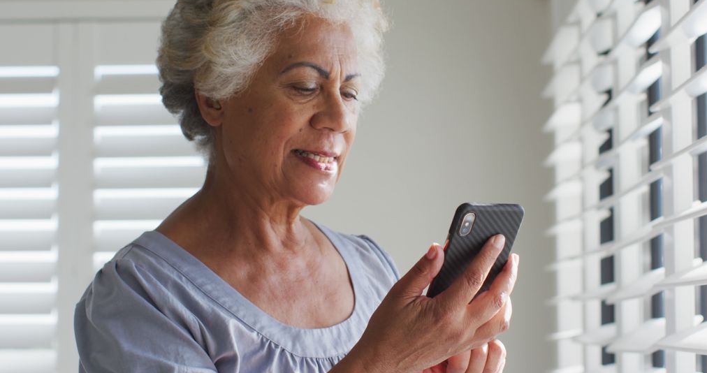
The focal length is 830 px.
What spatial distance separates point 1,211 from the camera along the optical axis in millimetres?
2524

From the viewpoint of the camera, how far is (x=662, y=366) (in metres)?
1.85

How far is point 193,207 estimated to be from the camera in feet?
4.29

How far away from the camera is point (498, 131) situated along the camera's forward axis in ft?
8.01

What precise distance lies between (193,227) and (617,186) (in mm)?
948

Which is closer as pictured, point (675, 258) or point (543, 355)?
point (675, 258)

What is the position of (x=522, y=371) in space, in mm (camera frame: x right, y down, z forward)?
(484, 529, 2385)

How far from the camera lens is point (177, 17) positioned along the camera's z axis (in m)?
1.32

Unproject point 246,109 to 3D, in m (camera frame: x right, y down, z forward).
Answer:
(-0.17, -0.12, 1.28)

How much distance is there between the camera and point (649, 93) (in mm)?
1864

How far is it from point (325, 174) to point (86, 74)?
1.49m

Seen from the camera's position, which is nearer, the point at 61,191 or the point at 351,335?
the point at 351,335

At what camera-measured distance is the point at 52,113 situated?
251cm

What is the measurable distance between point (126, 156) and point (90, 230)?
9.6 inches

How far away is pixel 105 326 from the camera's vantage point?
1127mm

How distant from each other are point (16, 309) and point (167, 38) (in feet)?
4.84

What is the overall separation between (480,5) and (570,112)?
507mm

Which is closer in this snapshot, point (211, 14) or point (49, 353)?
point (211, 14)

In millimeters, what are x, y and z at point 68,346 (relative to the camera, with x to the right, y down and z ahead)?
(-843, 474, 2471)

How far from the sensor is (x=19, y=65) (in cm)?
252

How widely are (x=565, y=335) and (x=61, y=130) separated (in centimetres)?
156
